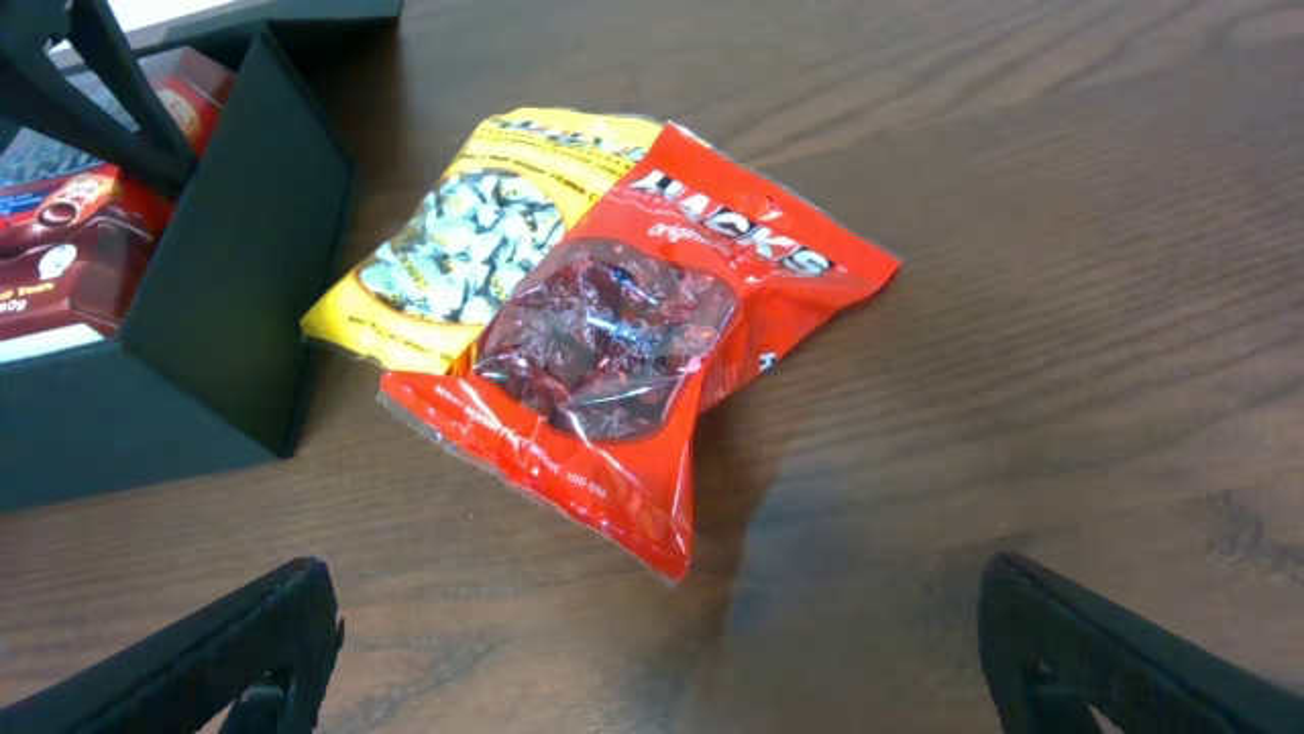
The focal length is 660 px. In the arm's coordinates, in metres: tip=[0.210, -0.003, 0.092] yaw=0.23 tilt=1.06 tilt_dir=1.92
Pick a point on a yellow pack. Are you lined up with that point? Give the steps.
Yellow pack: at (540, 162)
Spot straight below the gripper: (722, 713)
Offset right in the image ≈ -0.063 m
Offset up in the image ≈ 0.210 m
Image right, in the arm's axes = (cos(yaw), sin(yaw)) = (cos(0.23), sin(0.23)) = (0.974, 0.228)
Image up, in the arm's axes = (-sin(yaw), cos(yaw)) = (-0.228, 0.974)
Move = offset right × image right + offset up × image up = -0.063 × (0.974, 0.228) + 0.210 × (-0.228, 0.974) = (-0.109, 0.190) m
New position = tip + move = (0.210, -0.003) + (-0.109, 0.190) = (0.101, 0.187) m
Distance to move = √((-0.109)² + 0.190²) = 0.219 m
Lined up (within 0.02 m)? 0.219 ≥ 0.02, so no
